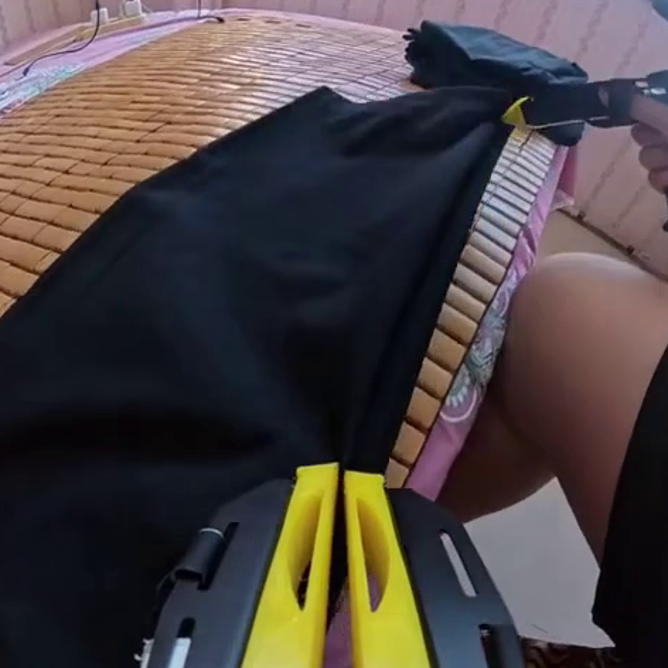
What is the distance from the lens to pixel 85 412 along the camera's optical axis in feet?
0.597

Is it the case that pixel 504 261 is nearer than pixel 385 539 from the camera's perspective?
No

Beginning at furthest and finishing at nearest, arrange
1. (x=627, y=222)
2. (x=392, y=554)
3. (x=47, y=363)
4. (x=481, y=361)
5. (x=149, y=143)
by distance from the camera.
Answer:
(x=627, y=222) → (x=149, y=143) → (x=481, y=361) → (x=47, y=363) → (x=392, y=554)

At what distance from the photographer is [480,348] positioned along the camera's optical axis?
0.907 feet

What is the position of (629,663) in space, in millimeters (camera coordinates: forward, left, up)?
(156, -207, -202)

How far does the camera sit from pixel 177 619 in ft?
0.196

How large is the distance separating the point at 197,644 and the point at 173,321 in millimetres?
185

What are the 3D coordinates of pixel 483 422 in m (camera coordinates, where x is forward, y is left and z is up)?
(0.344, -0.138, -0.076)

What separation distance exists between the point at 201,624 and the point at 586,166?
5.362ft

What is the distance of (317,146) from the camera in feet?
1.184

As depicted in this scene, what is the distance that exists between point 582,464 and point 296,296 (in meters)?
0.212

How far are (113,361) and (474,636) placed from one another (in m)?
0.213

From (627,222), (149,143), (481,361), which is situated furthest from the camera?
(627,222)

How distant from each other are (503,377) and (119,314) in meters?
0.284

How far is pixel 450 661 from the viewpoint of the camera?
0.168 feet

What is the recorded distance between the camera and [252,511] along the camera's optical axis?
9.1 centimetres

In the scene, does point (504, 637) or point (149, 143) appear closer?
point (504, 637)

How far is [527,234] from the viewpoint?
0.366m

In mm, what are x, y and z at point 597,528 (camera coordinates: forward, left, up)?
(204, -177, -116)

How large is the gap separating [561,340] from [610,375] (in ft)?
0.161

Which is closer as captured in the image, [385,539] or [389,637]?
[389,637]

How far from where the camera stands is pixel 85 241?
0.905 feet

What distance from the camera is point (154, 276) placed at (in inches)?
9.39
